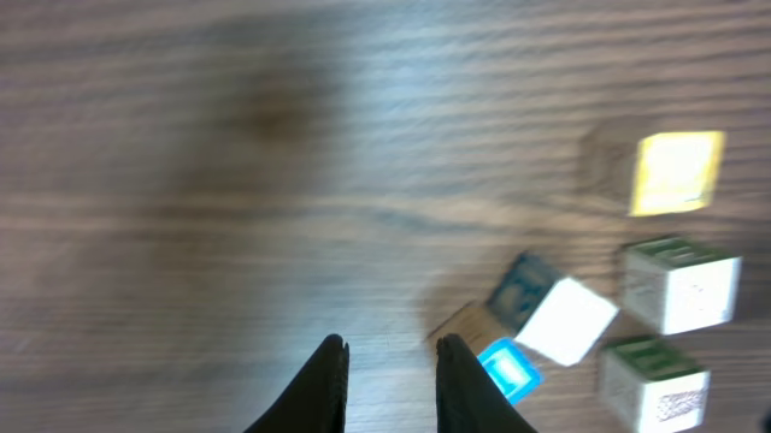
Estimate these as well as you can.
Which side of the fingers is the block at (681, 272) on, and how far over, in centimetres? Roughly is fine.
12 to the right

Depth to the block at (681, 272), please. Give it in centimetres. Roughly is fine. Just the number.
15

